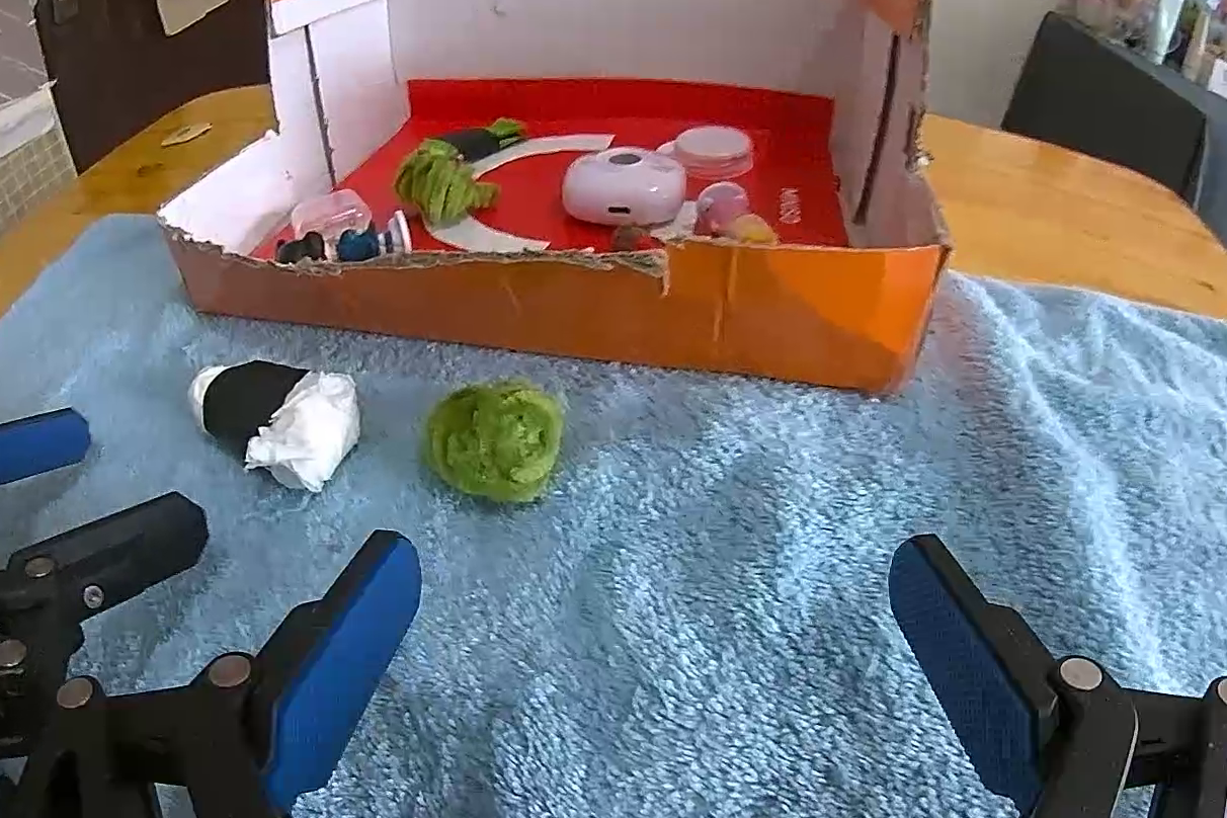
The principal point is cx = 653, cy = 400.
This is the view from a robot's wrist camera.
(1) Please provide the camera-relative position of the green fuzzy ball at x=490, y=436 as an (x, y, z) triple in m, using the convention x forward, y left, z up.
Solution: [0.143, 0.038, -0.016]
